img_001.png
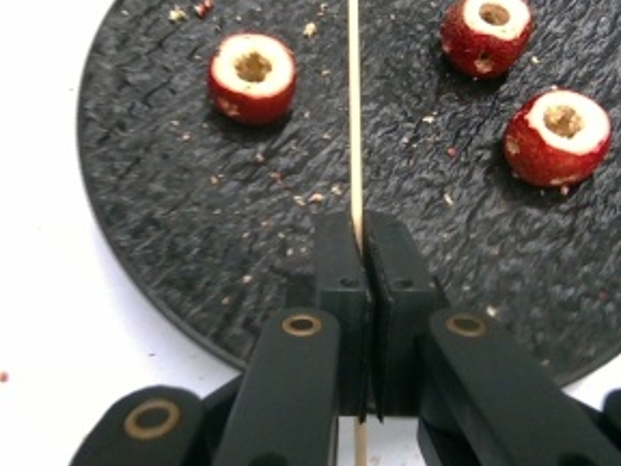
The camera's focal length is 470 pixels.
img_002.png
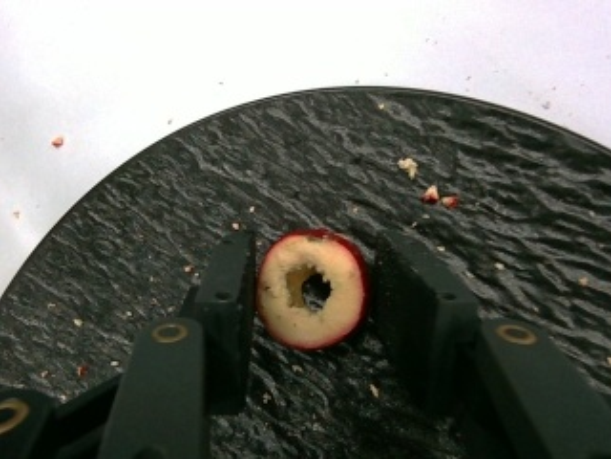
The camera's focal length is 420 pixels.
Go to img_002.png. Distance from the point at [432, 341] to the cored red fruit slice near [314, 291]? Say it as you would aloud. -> Four centimetres.
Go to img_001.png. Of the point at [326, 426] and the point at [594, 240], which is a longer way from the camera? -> The point at [594, 240].
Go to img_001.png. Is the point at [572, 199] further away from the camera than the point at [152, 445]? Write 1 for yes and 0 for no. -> 1
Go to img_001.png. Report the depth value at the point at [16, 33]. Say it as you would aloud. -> Nineteen centimetres.
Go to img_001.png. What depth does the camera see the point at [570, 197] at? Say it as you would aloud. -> Sixteen centimetres.
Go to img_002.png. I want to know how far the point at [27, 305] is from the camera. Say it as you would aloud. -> Twelve centimetres.
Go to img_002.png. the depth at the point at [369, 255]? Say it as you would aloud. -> Eleven centimetres.
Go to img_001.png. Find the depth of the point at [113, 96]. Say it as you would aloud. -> Fifteen centimetres.
